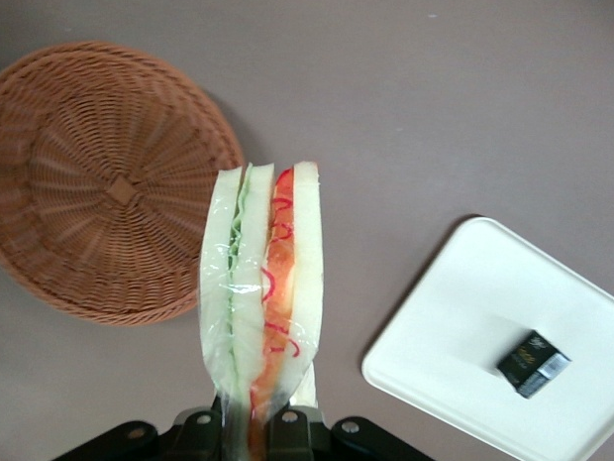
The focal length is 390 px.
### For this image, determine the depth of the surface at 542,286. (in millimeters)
About 494 millimeters from the camera.

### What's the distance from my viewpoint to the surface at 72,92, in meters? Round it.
Around 0.41 meters.

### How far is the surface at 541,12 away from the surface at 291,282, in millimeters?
I'd say 461 millimeters.

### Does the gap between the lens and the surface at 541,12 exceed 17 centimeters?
Yes

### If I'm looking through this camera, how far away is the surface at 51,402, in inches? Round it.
Depth: 21 inches.

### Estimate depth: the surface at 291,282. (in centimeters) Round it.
Looks like 13 centimeters.

